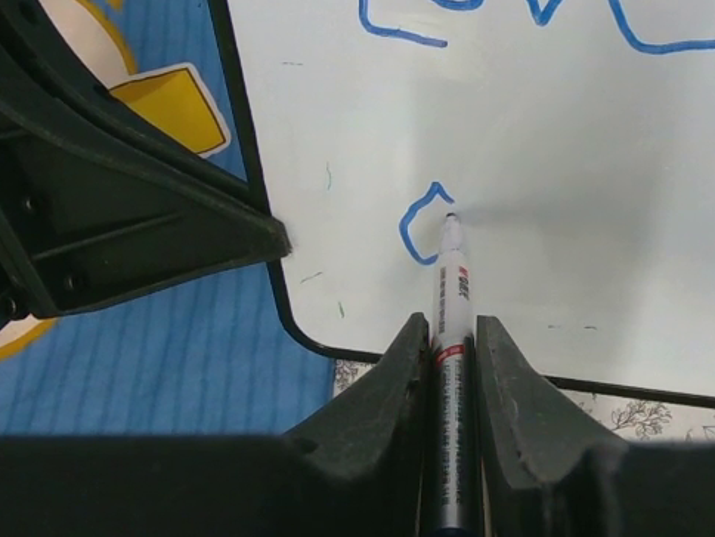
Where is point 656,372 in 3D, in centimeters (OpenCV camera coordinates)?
(10.7, 3.7, 21.5)

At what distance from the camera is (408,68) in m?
0.174

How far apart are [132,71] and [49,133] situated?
0.169m

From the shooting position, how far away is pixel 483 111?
0.571ft

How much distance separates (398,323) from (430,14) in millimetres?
116

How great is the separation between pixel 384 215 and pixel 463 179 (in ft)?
0.102

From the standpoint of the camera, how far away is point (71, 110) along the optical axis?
8.61 inches

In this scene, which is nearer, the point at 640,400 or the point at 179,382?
the point at 640,400

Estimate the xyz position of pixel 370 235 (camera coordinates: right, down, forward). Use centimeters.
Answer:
(0.5, -1.1, 21.7)

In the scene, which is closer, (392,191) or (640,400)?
(392,191)

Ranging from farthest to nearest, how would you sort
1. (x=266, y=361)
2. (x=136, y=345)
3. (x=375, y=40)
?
(x=136, y=345)
(x=266, y=361)
(x=375, y=40)

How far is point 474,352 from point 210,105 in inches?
9.98

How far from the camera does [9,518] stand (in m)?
0.035

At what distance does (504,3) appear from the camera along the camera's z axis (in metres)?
0.155

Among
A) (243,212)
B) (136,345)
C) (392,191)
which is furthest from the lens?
(136,345)

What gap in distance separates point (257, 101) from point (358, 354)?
0.110m

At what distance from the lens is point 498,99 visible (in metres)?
0.170

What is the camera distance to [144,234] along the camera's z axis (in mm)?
232

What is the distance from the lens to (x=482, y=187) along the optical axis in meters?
0.189

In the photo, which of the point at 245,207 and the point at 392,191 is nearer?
the point at 392,191

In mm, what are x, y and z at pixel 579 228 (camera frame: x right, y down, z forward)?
(68, -12, 186)

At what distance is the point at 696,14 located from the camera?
141mm

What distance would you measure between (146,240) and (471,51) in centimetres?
13.1
